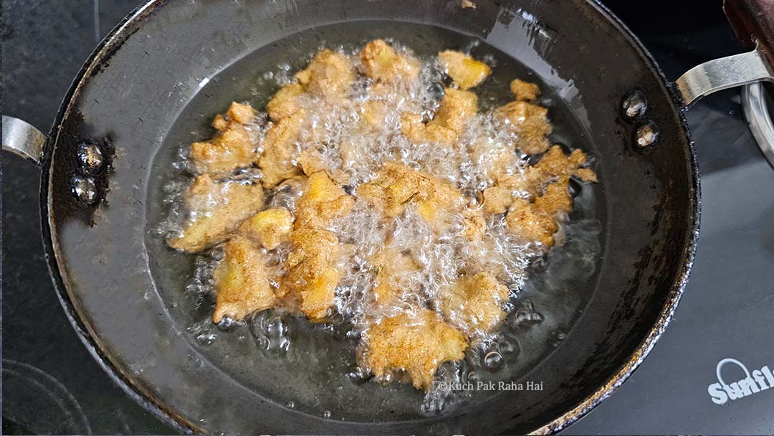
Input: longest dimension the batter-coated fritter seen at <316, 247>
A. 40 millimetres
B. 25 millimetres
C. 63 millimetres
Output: C.
